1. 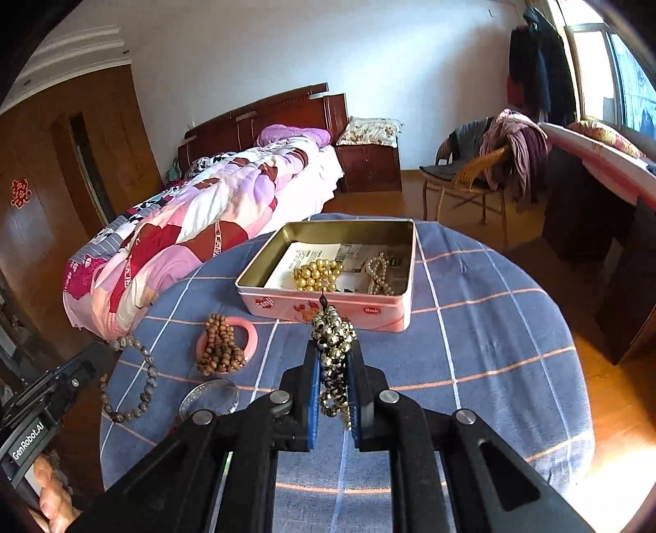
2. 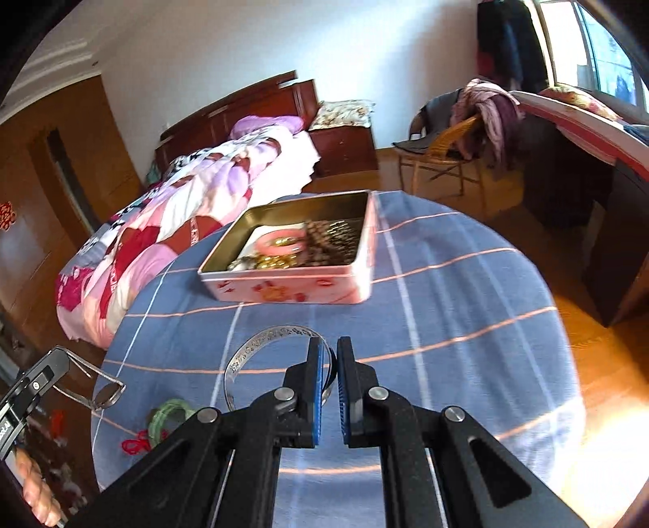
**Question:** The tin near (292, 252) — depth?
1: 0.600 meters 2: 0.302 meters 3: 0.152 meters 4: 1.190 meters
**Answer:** 2: 0.302 meters

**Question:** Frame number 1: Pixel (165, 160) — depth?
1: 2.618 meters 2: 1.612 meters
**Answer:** 1: 2.618 meters

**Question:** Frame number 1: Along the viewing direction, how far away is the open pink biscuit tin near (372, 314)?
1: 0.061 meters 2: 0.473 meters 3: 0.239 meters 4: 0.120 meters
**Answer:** 3: 0.239 meters

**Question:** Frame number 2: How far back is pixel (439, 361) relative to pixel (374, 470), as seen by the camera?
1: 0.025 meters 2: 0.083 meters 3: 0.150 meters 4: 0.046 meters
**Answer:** 4: 0.046 meters

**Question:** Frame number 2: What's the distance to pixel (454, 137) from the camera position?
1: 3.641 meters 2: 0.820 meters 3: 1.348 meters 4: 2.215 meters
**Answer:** 2: 0.820 meters

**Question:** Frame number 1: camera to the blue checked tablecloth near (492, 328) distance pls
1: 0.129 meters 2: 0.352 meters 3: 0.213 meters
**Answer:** 3: 0.213 meters

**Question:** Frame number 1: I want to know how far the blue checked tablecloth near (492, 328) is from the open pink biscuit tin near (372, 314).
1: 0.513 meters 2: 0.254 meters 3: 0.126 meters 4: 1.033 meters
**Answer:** 3: 0.126 meters

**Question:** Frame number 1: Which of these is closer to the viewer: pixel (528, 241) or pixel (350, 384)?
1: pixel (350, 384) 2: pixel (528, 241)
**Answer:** 1: pixel (350, 384)

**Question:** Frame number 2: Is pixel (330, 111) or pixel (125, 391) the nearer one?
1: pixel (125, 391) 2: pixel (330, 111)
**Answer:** 1: pixel (125, 391)

